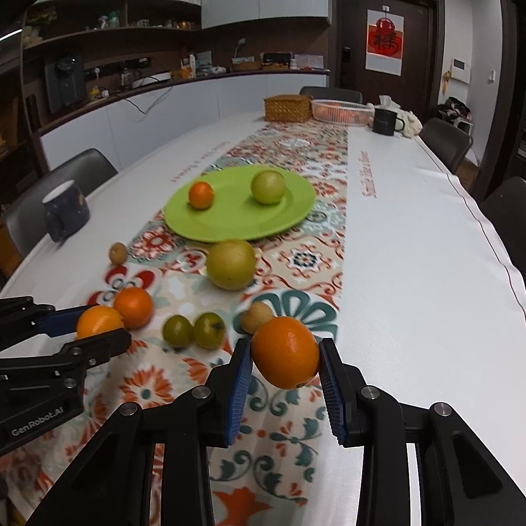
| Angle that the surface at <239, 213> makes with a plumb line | 89° |
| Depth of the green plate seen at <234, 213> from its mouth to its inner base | 1.7 cm |
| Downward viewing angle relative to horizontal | 43° |
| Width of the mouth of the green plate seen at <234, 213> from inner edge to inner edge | 19.9 cm |
